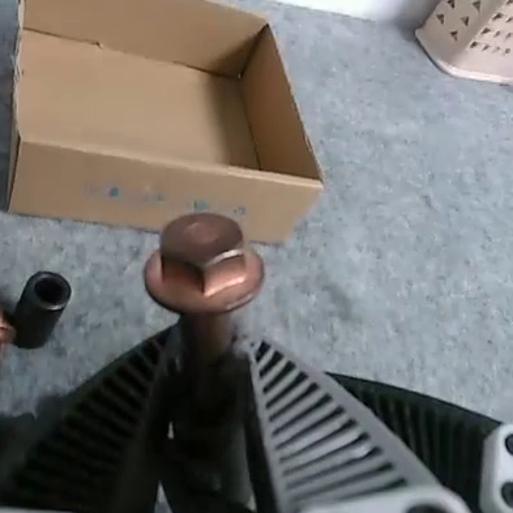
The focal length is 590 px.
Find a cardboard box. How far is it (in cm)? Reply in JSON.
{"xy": [157, 111], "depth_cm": 35.1}
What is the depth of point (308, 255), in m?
0.329
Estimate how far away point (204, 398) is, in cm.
12.1
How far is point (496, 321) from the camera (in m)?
0.356
